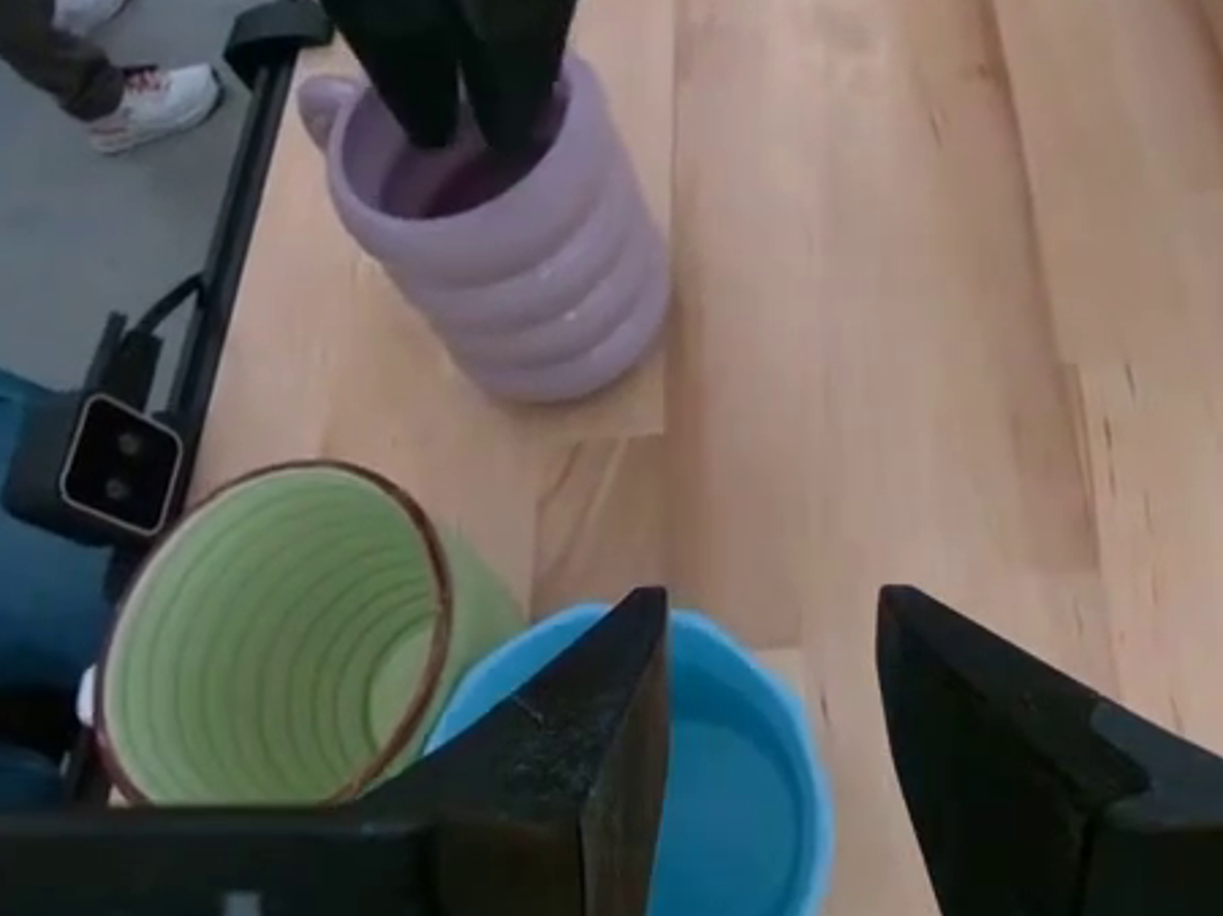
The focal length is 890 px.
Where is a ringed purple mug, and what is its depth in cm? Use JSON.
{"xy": [517, 243], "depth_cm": 24.7}
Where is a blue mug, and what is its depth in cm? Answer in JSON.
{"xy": [746, 824], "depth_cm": 26.0}
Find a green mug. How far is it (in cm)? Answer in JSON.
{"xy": [316, 607], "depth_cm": 25.4}
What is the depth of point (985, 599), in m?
0.276
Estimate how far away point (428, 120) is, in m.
0.215
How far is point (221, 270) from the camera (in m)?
0.395
